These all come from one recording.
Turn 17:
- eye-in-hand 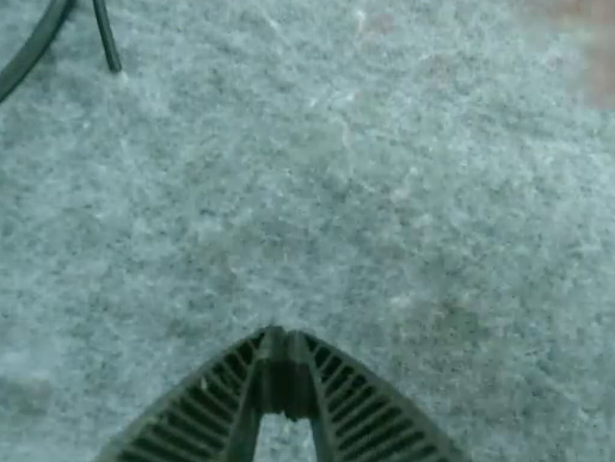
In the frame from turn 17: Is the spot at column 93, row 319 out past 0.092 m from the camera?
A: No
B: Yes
B: Yes
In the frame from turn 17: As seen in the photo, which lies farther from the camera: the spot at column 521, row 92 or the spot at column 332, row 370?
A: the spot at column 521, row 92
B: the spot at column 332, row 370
A: the spot at column 521, row 92
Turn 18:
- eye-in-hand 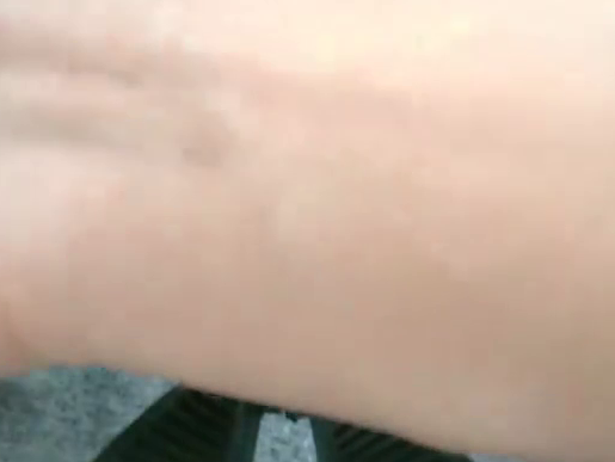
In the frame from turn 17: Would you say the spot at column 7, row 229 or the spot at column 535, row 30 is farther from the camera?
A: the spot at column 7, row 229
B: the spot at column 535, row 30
B: the spot at column 535, row 30
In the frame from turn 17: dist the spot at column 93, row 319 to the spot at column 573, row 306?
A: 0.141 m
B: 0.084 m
A: 0.141 m
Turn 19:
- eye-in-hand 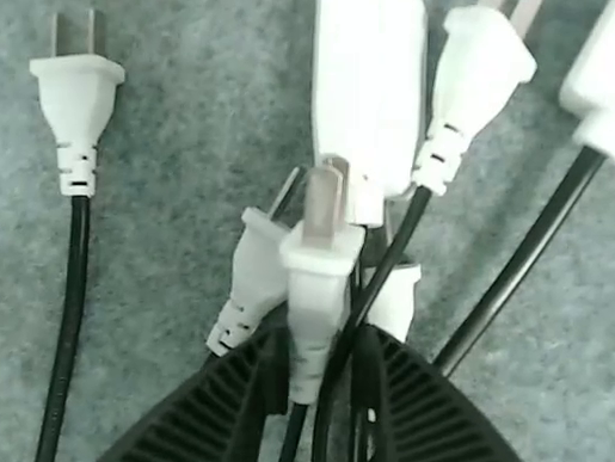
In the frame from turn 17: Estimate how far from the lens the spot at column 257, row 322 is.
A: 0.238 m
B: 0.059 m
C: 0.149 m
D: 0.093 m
C: 0.149 m
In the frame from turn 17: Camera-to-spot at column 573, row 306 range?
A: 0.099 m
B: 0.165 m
B: 0.165 m
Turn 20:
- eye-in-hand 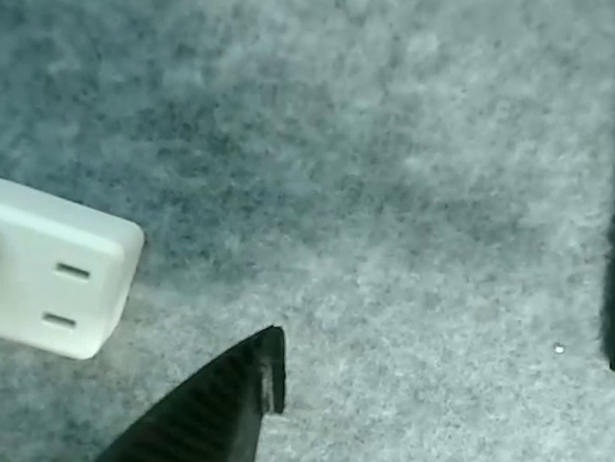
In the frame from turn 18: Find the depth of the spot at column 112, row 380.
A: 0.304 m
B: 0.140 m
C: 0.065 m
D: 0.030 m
B: 0.140 m
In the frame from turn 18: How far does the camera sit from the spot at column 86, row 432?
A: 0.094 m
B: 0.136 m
B: 0.136 m
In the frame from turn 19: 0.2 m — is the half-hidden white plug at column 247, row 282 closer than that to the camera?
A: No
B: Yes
B: Yes
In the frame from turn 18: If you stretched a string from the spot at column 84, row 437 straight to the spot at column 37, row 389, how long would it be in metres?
0.017 m
